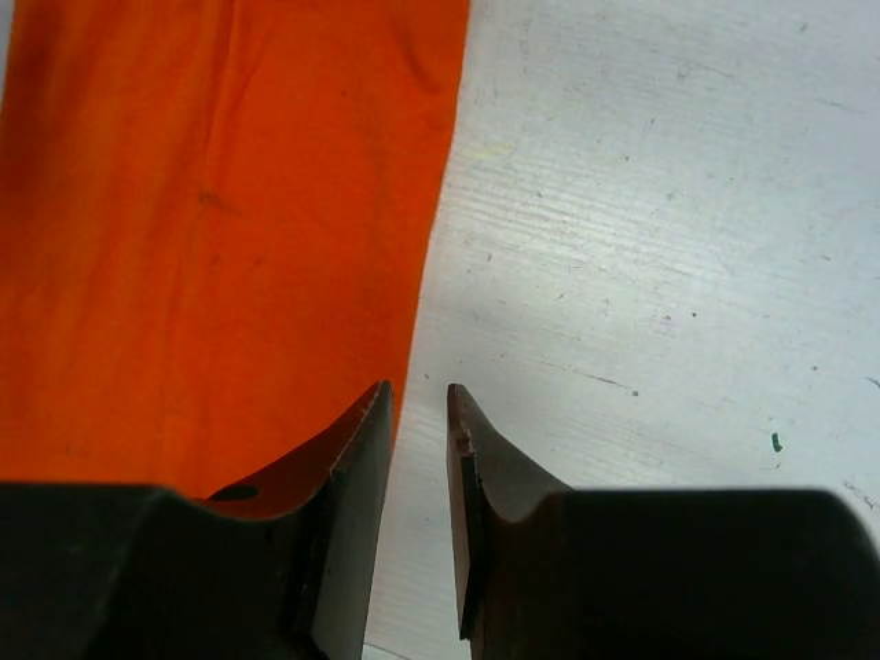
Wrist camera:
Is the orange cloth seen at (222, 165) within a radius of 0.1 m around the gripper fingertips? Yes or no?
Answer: No
